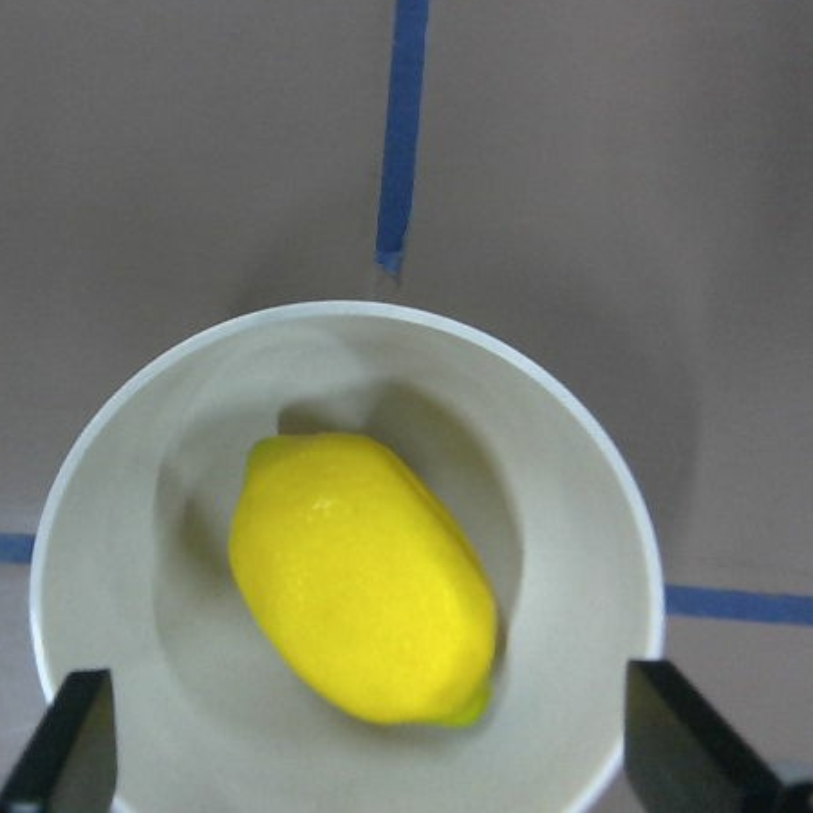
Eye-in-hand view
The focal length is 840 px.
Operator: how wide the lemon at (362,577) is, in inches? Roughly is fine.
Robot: 2in
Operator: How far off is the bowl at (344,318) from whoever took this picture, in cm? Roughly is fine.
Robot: 19cm
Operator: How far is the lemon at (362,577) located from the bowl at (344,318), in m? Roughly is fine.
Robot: 0.07m
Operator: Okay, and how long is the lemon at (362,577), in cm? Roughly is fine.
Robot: 10cm
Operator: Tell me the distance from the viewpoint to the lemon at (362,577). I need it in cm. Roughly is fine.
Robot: 21cm
